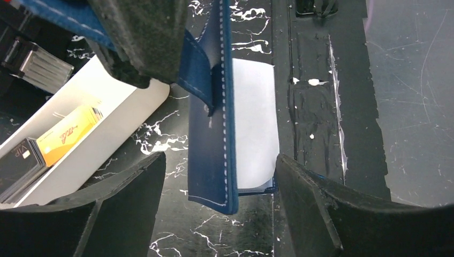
left/right shift for the wallet near (227, 83):
Right 0.4 centimeters
the wallet near (227, 83) depth from viewpoint:
9.3 centimeters
